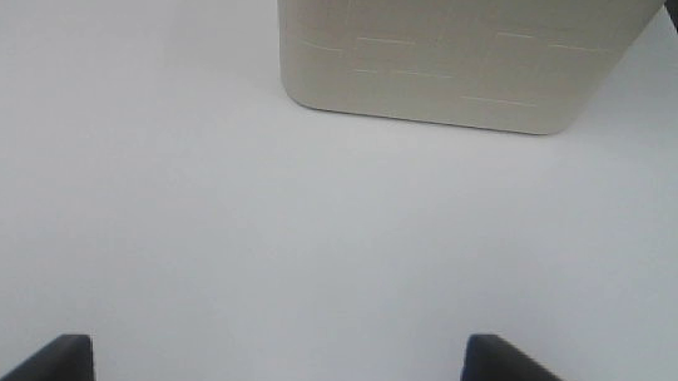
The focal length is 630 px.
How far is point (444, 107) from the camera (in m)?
0.357
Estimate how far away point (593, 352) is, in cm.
29.1
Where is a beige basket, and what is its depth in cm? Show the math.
Location: (465, 38)
Edges: (280, 36), (638, 36)
Size in the image = 638 - 280 = 358 px
Actual size ~ 17.2 cm
Depth = focal length * actual size / size in the image = 630 * 17.2 / 358 = 30.3 cm
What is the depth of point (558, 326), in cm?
29.9
